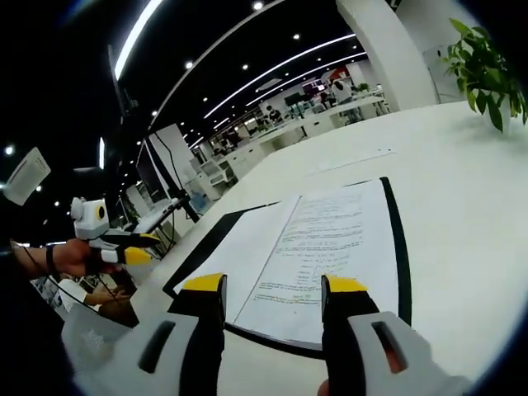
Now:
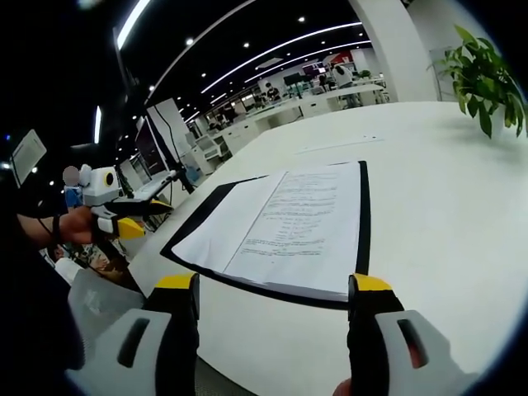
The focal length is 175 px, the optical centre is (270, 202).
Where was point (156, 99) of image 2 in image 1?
[159, 125]
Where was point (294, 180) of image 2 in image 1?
[310, 206]
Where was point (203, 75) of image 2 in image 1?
[204, 100]
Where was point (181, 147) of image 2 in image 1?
[186, 173]
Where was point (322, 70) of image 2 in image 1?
[321, 88]
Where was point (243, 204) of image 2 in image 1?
[253, 236]
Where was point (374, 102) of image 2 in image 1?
[375, 115]
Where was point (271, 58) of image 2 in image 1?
[270, 79]
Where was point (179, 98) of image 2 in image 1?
[182, 124]
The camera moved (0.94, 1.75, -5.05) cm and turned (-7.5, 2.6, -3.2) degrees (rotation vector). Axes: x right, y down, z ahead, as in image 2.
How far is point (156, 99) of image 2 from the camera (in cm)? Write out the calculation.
Same point in image 1: (159, 125)
Lens distortion: too large to triangulate
Estimated depth ≈ 347.2 cm
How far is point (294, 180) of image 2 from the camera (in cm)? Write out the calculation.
Same point in image 1: (310, 206)
Lens distortion: small
With the camera's turn undone = (310, 206) rotated by (7.5, -2.6, 3.2) degrees = (302, 185)
Parallax in x = 302 - 294 = 8 px, too small to triangulate
Estimated depth ≈ 38.6 cm
